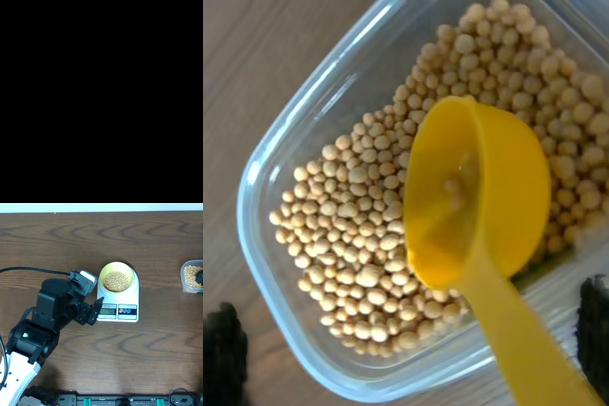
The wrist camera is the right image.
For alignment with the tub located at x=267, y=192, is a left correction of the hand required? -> Yes
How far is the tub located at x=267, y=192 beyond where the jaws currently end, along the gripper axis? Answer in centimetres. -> 7.8 centimetres forward.
